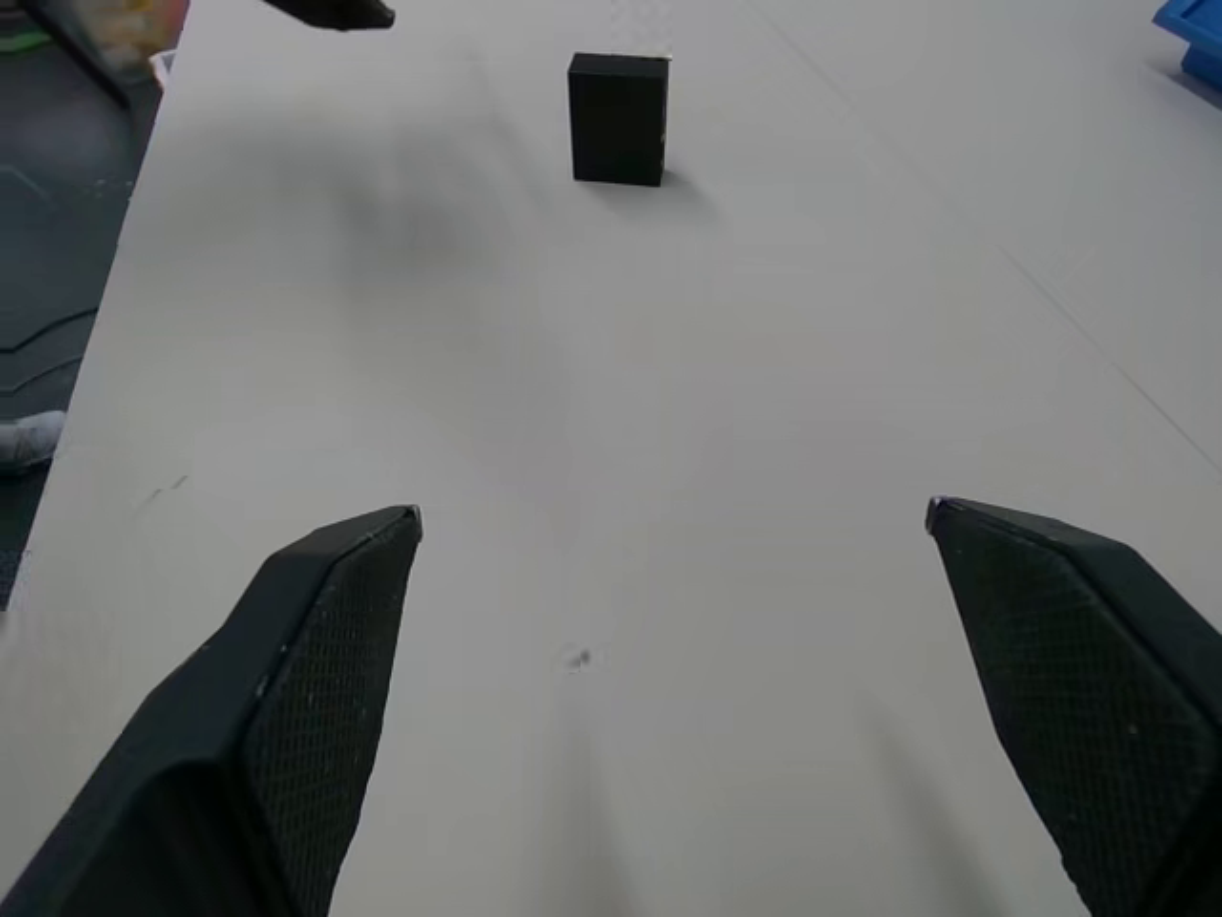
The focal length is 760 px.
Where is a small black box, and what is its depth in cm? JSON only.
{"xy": [617, 94], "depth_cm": 32.2}
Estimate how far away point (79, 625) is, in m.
0.21
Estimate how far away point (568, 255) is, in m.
0.32
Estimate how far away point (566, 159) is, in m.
0.37
